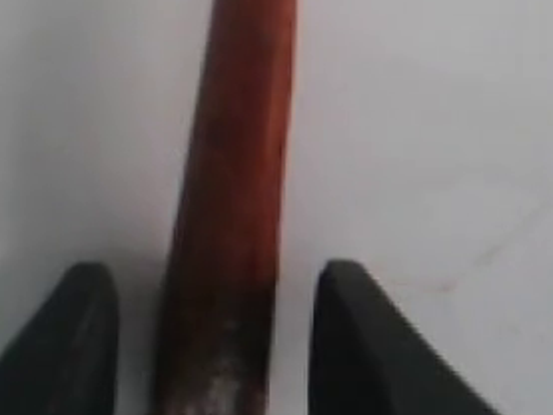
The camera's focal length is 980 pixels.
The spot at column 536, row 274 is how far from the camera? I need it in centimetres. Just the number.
13.7
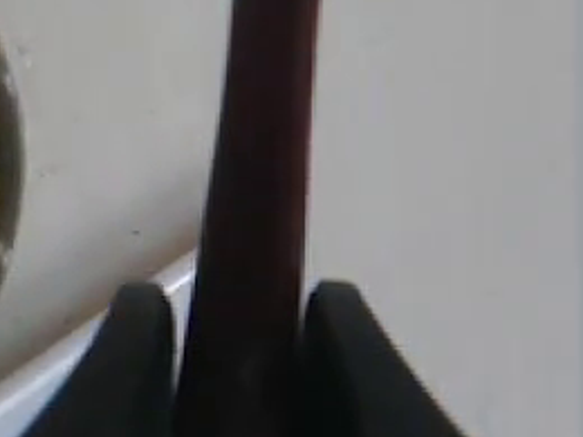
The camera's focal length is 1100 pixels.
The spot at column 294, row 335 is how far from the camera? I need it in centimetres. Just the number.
10.8
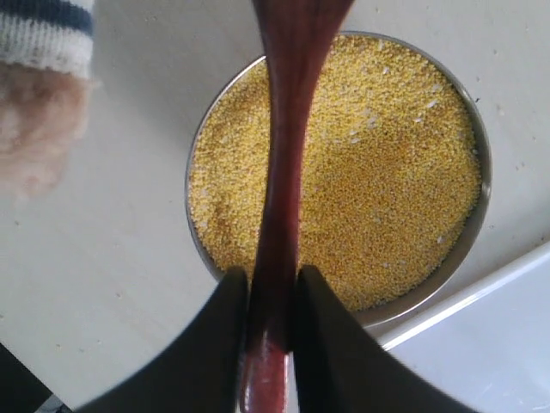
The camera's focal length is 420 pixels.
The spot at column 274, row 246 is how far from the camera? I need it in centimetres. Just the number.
10.3
